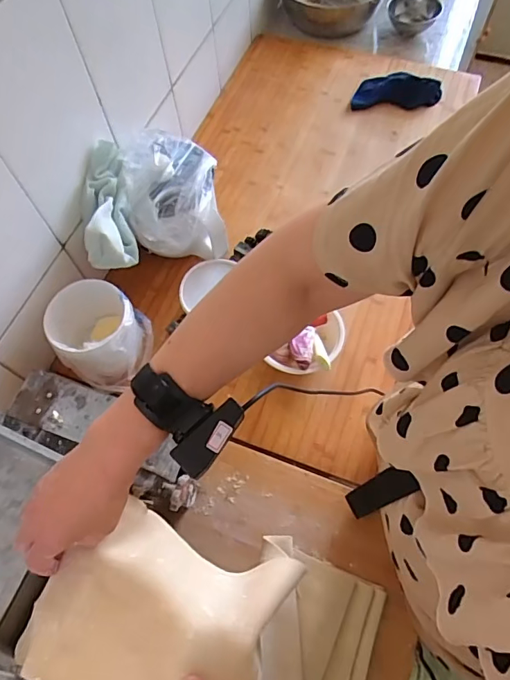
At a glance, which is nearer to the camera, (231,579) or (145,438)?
(145,438)

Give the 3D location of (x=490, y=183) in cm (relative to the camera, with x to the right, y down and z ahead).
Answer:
(11.7, -7.8, 22.7)

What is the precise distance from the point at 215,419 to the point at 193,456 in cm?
3.4

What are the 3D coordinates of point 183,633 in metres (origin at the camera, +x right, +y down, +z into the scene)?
(-0.059, 0.242, 0.377)

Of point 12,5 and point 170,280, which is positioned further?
point 170,280

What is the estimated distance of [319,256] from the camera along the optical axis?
31.6cm

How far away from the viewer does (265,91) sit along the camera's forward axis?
108.5cm

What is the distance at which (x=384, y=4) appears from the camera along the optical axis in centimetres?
124.7

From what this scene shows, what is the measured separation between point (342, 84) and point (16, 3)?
0.782 metres

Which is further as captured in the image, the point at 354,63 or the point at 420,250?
the point at 354,63

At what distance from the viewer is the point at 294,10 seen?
118.4 centimetres

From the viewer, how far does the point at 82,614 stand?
0.396 meters

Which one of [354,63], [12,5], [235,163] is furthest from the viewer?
[354,63]

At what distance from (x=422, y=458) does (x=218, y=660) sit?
0.780 ft

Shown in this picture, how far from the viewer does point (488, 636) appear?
9.95 inches

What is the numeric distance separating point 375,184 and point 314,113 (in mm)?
876

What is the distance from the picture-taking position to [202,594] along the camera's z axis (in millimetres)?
410

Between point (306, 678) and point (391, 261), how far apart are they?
0.510m

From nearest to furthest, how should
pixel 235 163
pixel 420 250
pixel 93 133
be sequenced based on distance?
pixel 420 250 → pixel 93 133 → pixel 235 163

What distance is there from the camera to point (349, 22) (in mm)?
1229

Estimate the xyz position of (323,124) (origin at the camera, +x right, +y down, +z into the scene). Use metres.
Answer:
(0.155, -0.489, 1.035)

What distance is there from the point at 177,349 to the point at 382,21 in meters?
1.354

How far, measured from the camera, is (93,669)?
374 millimetres
